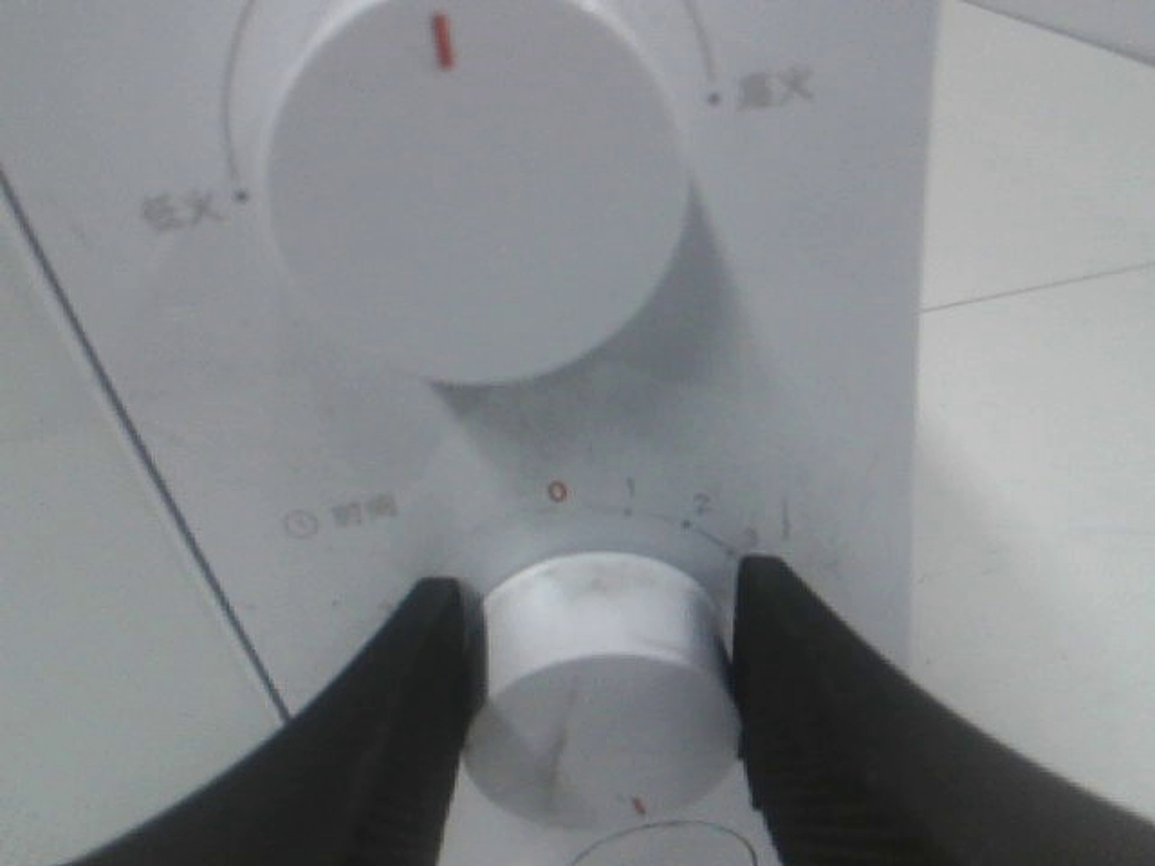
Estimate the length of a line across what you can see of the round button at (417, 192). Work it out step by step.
Actual span ≈ 3.8 cm
Endpoints: (258, 192), (688, 192)
Apparent span = 688 - 258 = 430 px
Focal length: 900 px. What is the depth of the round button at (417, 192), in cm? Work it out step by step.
Depth = focal length * actual span / apparent span = 900 * 3.8 / 430 = 8.0 cm
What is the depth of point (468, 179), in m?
0.078
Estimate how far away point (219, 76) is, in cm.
8.6
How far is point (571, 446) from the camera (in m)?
0.113
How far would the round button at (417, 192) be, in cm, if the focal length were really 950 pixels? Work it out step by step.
Depth = focal length * actual span / apparent span = 950 * 3.8 / 430 = 8.4 cm
